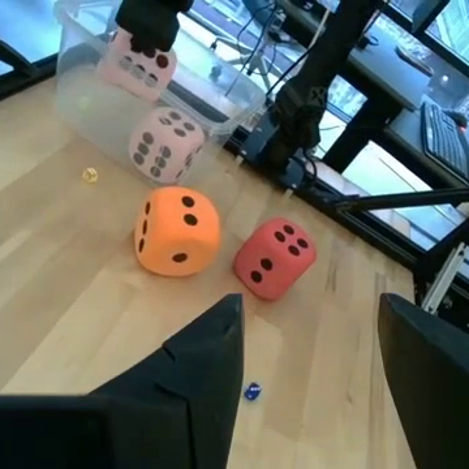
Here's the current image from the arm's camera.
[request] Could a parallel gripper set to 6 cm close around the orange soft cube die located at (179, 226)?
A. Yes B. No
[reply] B
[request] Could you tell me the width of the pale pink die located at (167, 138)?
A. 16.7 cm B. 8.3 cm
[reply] B
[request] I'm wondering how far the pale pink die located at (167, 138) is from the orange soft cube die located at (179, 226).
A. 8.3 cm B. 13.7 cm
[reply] B
